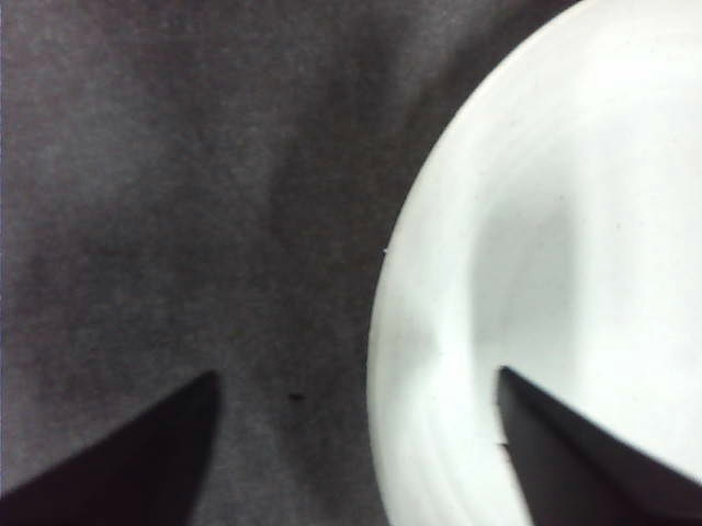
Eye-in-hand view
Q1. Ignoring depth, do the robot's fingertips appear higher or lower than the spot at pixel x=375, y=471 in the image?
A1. higher

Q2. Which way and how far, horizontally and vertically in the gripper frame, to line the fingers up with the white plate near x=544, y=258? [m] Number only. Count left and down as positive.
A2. (-0.052, -0.022)

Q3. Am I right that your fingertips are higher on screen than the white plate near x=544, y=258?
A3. no

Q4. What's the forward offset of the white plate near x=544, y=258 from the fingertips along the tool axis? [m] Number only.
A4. 0.030

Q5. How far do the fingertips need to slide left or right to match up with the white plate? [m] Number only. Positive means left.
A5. -0.052

